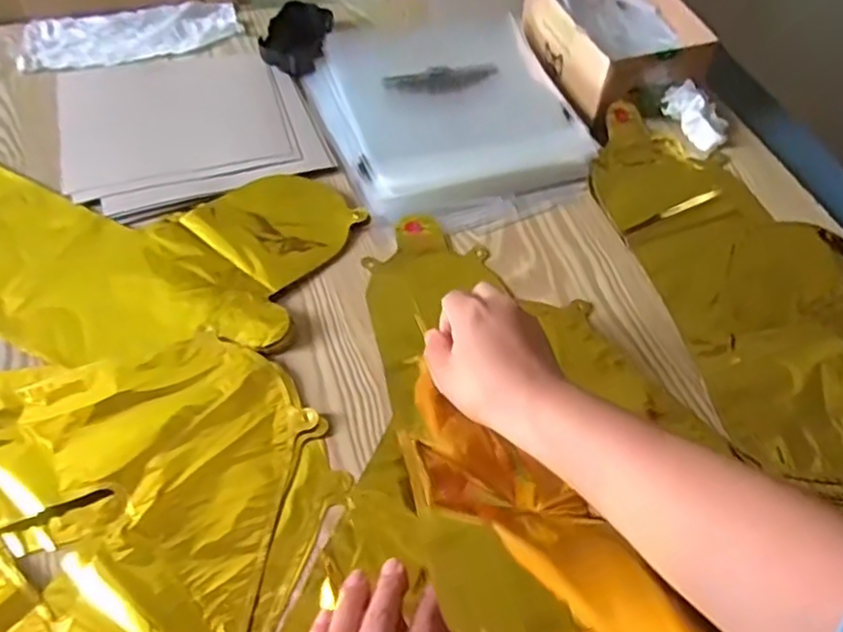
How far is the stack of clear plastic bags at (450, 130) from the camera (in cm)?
60.8
